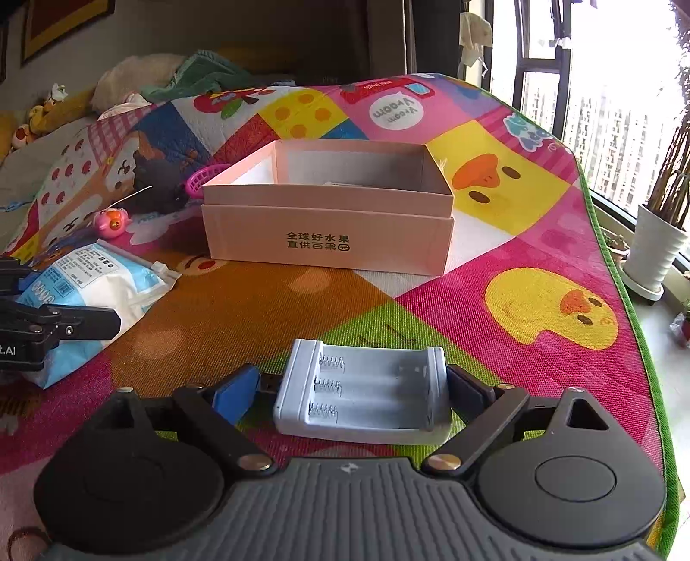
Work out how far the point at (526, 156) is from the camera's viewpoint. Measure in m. approx. 0.426 m
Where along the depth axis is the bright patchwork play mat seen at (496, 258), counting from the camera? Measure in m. approx. 0.280 m
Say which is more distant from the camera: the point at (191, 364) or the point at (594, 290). the point at (594, 290)
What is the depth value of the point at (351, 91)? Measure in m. approx. 0.430 m
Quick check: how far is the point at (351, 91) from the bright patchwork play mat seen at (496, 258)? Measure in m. approx. 0.344 m
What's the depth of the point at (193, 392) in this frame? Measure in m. approx. 0.085 m
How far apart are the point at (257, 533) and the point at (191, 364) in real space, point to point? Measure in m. approx. 0.157 m
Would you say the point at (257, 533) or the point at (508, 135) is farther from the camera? the point at (508, 135)
